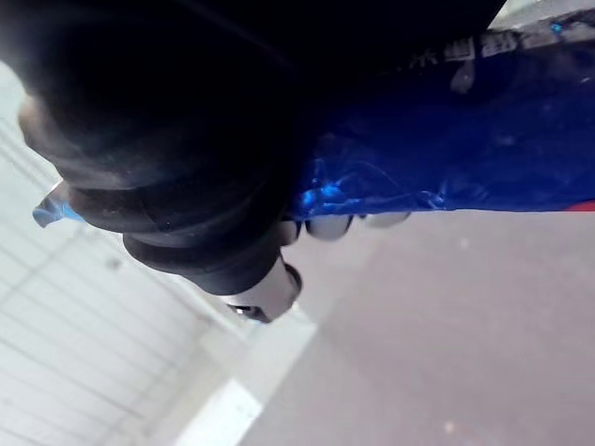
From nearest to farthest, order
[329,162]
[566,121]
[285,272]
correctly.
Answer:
[566,121]
[329,162]
[285,272]

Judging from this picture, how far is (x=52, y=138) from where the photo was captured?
0.186 ft

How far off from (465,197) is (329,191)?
0.032 metres

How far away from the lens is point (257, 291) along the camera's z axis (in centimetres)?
11.0

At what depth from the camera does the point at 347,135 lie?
0.070 m

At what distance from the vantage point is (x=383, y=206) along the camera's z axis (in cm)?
8.0

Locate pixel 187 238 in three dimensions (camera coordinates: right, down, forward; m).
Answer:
(-0.029, 0.004, 0.073)

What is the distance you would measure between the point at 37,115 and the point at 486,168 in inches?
3.57

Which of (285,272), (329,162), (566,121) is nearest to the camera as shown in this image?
(566,121)

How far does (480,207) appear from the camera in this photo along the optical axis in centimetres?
7.1

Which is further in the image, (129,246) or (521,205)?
(129,246)

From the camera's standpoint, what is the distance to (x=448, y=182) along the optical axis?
0.066 metres

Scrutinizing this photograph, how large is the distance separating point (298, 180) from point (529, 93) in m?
0.052

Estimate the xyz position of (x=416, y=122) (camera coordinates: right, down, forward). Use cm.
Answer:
(2.5, -2.1, 6.2)

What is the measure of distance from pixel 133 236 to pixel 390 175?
0.225ft

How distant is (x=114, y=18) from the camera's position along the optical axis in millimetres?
37

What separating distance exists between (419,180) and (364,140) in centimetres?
1.6

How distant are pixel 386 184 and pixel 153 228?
0.192 feet

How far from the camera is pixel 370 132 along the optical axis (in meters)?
0.067

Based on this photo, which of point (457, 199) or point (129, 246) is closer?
point (457, 199)

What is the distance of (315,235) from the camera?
10.7 centimetres

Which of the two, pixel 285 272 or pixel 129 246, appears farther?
pixel 285 272

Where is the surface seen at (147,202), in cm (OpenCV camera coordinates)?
(-3.3, -0.5, 6.2)
